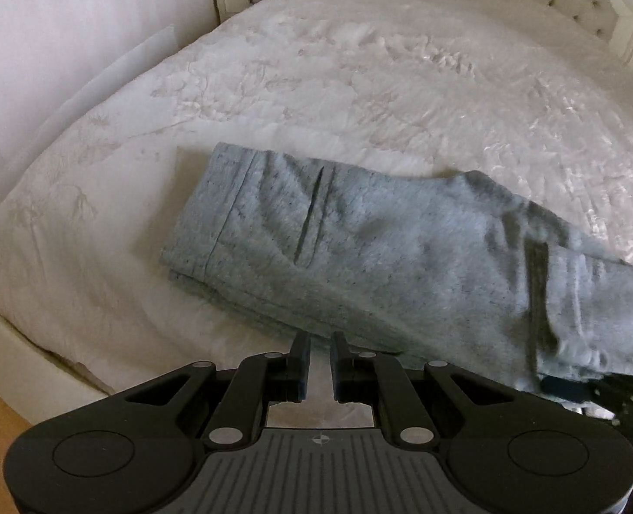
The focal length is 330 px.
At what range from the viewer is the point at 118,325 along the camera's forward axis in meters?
0.229

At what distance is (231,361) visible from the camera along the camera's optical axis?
22.3 cm

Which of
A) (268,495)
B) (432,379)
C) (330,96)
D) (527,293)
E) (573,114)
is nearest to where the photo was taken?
(268,495)

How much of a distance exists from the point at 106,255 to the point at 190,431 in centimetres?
25.5

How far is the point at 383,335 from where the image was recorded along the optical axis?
231 millimetres

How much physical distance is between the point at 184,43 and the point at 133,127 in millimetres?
1317

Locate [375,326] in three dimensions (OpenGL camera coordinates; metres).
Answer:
(0.043, -0.052, -0.233)

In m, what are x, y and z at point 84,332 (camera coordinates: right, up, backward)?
(-0.201, -0.063, -0.221)

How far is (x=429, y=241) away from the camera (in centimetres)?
28.4

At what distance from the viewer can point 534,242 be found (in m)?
0.297

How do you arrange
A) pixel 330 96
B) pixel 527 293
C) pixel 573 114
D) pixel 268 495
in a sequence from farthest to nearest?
pixel 573 114, pixel 330 96, pixel 527 293, pixel 268 495

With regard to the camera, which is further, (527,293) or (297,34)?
(297,34)

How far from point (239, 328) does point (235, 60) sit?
1.476 feet

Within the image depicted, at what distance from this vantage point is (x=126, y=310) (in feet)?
0.773

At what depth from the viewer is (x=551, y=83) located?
0.556 m

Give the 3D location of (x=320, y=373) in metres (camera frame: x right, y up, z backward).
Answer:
(0.003, -0.083, -0.222)

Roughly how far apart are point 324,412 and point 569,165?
0.514 m

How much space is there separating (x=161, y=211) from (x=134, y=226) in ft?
0.101

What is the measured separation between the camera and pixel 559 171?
1.240ft

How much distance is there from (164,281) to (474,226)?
0.294 meters

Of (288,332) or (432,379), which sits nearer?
(432,379)

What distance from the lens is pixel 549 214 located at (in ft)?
1.010
